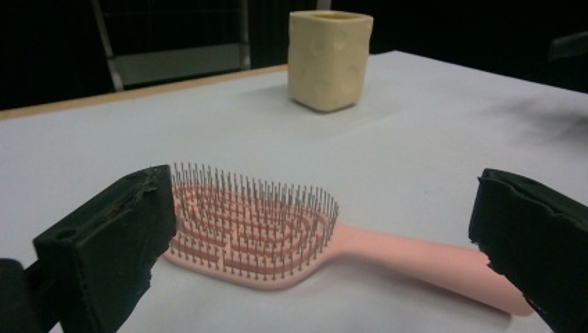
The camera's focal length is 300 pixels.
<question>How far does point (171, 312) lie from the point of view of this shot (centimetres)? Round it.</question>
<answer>Around 16 centimetres.</answer>
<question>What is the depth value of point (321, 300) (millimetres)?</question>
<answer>Around 167 millimetres.</answer>
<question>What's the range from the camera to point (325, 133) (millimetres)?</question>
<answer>Around 340 millimetres.</answer>
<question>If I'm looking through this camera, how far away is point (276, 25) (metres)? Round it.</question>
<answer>Around 1.77 metres.</answer>
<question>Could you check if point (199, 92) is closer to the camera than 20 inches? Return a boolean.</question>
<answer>True</answer>
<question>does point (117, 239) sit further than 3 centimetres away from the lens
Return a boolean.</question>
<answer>True</answer>
